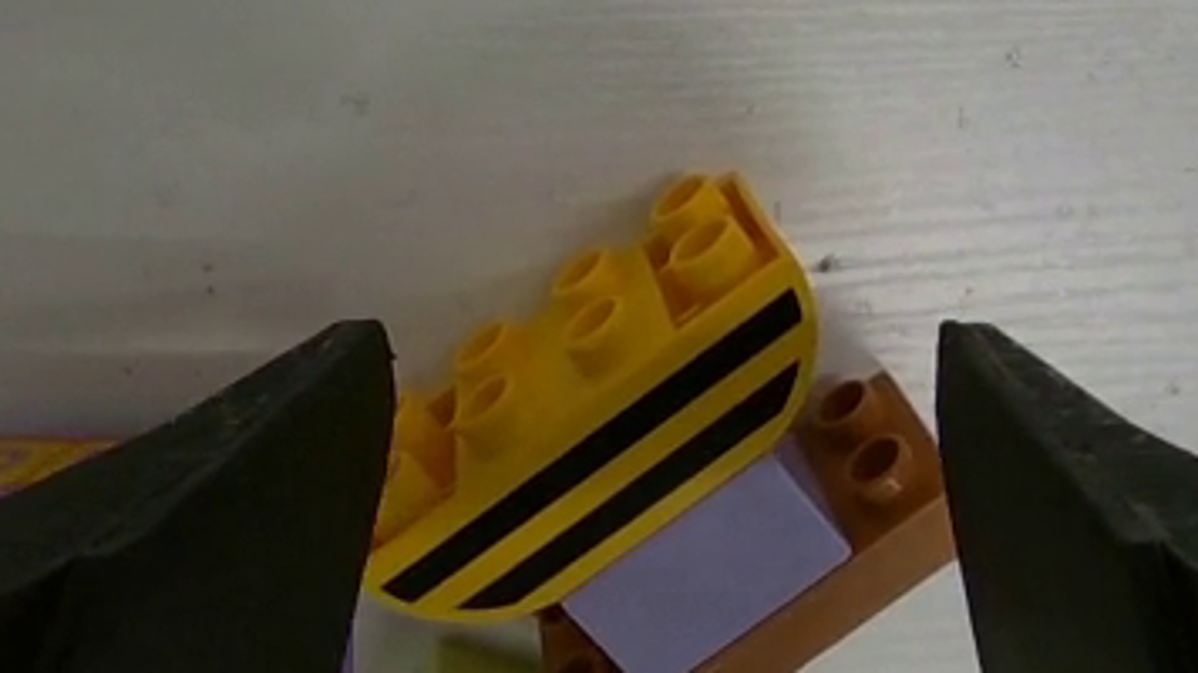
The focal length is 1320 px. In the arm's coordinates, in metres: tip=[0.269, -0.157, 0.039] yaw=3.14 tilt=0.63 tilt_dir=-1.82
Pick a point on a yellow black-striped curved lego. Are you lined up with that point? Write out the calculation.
Yellow black-striped curved lego: at (597, 425)
Where the gripper would land if it went straight down: (654, 350)
Error right in the image ≈ -0.006 m
Error up in the image ≈ -0.008 m
Image right, in the arm's axes = (cos(yaw), sin(yaw)) = (cos(3.14), sin(3.14)) = (-1.000, 0.002)
Image up, in the arm's axes = (-sin(yaw), cos(yaw)) = (-0.002, -1.000)
Move = error right × image right + error up × image up = -0.006 × (-1.000, 0.002) + (-0.008) × (-0.002, -1.000) = (0.006, 0.008) m
New position = tip + move = (0.269, -0.157) + (0.006, 0.008) = (0.275, -0.149) m
Length of the move = √(0.006² + 0.008²) = 0.010 m
Lined up (within 0.02 m)? 0.010 < 0.02, so yes
